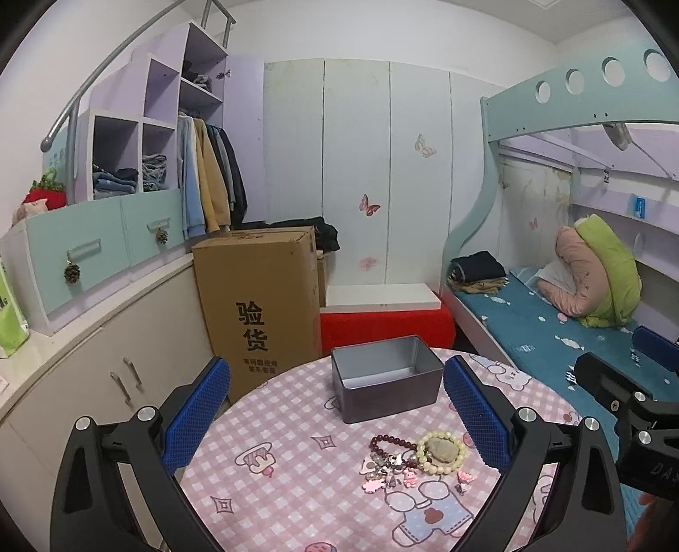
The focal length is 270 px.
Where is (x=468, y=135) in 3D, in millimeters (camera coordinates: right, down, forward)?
(828, -910, 1402)

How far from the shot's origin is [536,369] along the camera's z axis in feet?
2.455

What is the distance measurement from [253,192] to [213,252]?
0.690 m

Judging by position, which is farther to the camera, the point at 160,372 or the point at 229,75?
the point at 229,75

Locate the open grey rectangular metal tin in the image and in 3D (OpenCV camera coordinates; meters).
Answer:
[387, 386], at (0.061, 0.139, 0.314)

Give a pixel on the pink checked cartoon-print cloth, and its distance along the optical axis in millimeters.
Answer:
[269,431], 310 millimeters

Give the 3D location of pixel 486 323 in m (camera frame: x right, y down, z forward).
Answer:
(0.705, 0.221, 1.122)

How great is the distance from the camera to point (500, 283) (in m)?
1.418

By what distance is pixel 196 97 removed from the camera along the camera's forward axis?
1069mm

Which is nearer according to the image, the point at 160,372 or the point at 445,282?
the point at 160,372

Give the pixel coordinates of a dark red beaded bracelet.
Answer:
(392, 441)

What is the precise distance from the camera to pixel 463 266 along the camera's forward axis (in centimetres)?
143.6

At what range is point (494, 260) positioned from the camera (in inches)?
56.29

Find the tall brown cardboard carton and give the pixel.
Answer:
(258, 314)

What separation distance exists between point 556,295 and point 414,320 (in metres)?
0.898

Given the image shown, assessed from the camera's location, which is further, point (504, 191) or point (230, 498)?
point (504, 191)

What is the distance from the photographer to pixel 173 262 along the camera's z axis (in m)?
0.944

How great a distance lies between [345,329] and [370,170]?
0.937 metres

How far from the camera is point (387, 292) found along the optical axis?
5.250 feet

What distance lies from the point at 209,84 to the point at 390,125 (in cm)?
113.2

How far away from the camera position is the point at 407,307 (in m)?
1.429

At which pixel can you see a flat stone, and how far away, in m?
(441, 446), 0.267 m
